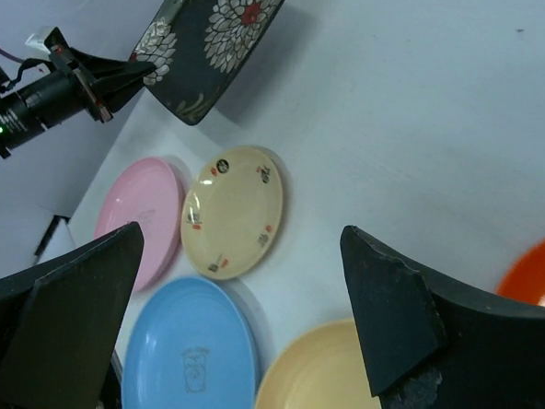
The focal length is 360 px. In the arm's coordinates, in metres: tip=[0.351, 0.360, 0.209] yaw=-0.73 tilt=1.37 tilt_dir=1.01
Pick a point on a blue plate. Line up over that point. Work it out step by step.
Blue plate: at (191, 354)
Going straight down, the gripper lands at: (396, 291)
Gap right in the image: about -0.228 m
Gap up in the image: about -0.046 m
Image right, in the arm's axes = (cos(yaw), sin(yaw)) = (cos(-0.73), sin(-0.73)) = (0.745, -0.667)
Image up, in the arm's axes = (-sin(yaw), cos(yaw)) = (0.667, 0.745)
Move = gap right * image right + gap up * image up = -0.228 * (0.745, -0.667) + (-0.046) * (0.667, 0.745) = (-0.201, 0.118) m
Target = tip + move = (0.351, 0.360) + (-0.201, 0.118) = (0.150, 0.478) m
Length of the move = sqrt((-0.201)^2 + 0.118^2) = 0.233 m
Already lined up (within 0.02 m)? 0.233 >= 0.02, so no
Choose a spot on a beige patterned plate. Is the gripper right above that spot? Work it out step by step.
Beige patterned plate: at (233, 211)
Going straight down, the gripper lands at: (396, 291)
Gap right in the image: about -0.169 m
Gap up in the image: about 0.105 m
Image right, in the arm's axes = (cos(yaw), sin(yaw)) = (cos(-0.73), sin(-0.73)) = (0.745, -0.667)
Image up, in the arm's axes = (-sin(yaw), cos(yaw)) = (0.667, 0.745)
Move = gap right * image right + gap up * image up = -0.169 * (0.745, -0.667) + 0.105 * (0.667, 0.745) = (-0.056, 0.191) m
Target = tip + move = (0.351, 0.360) + (-0.056, 0.191) = (0.295, 0.551) m
Length of the move = sqrt((-0.056)^2 + 0.191^2) = 0.199 m
Lined up (within 0.02 m)? 0.199 >= 0.02, so no
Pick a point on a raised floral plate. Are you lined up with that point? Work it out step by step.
Raised floral plate: at (219, 31)
Going straight down, the gripper lands at: (396, 291)
Gap right in the image: about -0.132 m
Gap up in the image: about 0.296 m
Image right, in the arm's axes = (cos(yaw), sin(yaw)) = (cos(-0.73), sin(-0.73)) = (0.745, -0.667)
Image up, in the arm's axes = (-sin(yaw), cos(yaw)) = (0.667, 0.745)
Move = gap right * image right + gap up * image up = -0.132 * (0.745, -0.667) + 0.296 * (0.667, 0.745) = (0.099, 0.309) m
Target = tip + move = (0.351, 0.360) + (0.099, 0.309) = (0.450, 0.669) m
Length of the move = sqrt(0.099^2 + 0.309^2) = 0.324 m
Lined up (within 0.02 m)? 0.324 >= 0.02, so no
